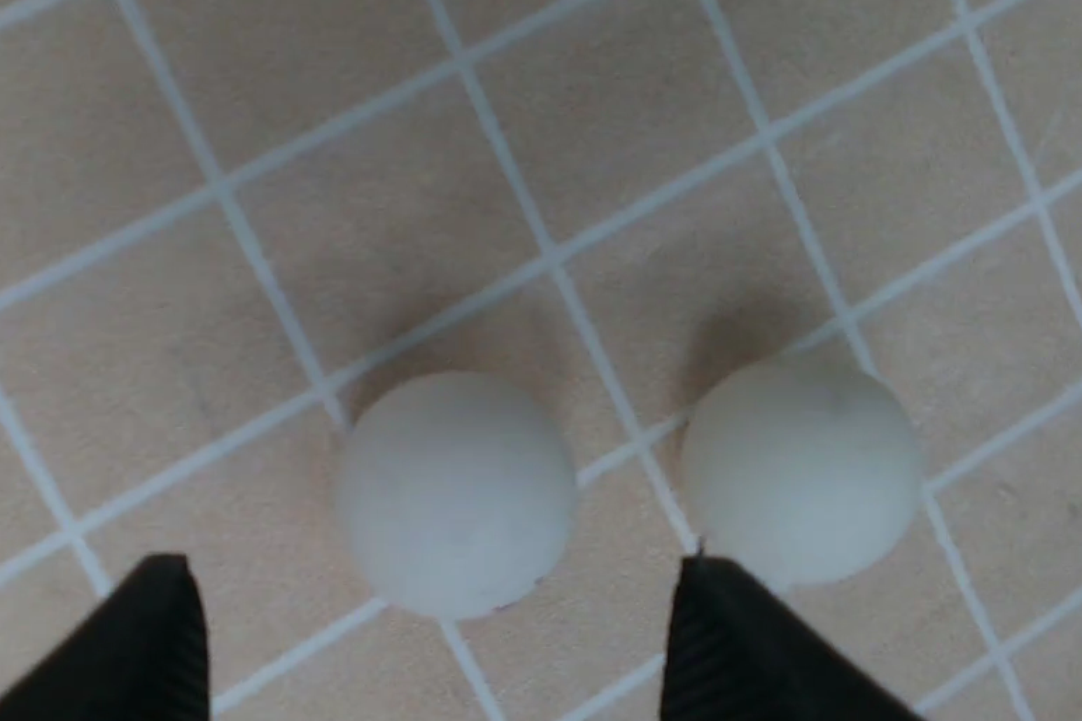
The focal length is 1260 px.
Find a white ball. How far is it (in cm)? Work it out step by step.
Position in the image: (457, 480)
Edge pixels: (415, 380), (500, 607)
Size in the image = sqrt((500 - 415)**2 + (607 - 380)**2) = 242 px
Actual size ~ 3.7 cm
Distance from the camera = focal length * actual size / size in the image = 1260 * 3.7 / 242 = 19.3 cm
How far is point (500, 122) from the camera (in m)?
0.222
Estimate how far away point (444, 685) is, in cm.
22.5
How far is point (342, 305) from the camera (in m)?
0.217
